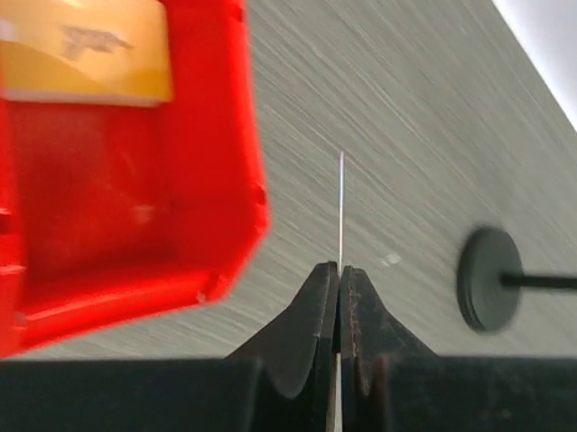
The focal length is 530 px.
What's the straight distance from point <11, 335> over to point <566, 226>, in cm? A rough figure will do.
It comes to 65 centimeters.
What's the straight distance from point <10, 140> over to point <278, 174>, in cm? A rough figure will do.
It comes to 16 centimeters.
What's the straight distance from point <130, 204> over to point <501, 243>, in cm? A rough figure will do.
It comes to 38 centimeters.
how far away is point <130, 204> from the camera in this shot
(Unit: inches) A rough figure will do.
I'd estimate 12 inches.
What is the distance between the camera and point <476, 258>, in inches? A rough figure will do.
20 inches from the camera.
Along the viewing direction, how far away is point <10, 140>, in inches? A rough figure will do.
That's 10 inches.
